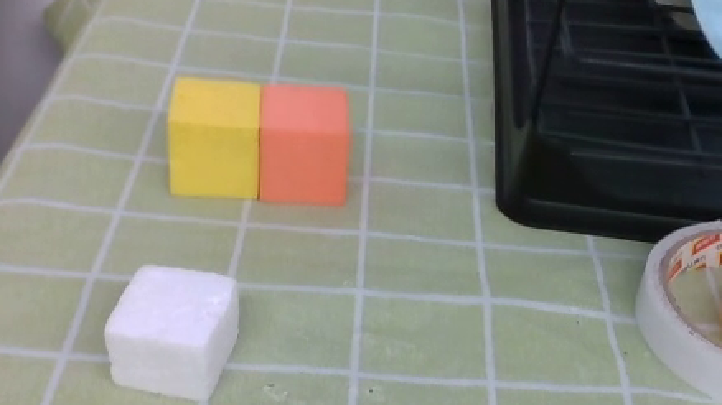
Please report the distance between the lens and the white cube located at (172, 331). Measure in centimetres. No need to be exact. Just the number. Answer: 32
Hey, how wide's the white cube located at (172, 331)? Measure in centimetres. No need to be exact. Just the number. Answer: 4
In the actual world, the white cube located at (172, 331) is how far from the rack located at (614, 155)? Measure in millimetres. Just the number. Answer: 195
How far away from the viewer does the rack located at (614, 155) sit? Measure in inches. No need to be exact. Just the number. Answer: 16
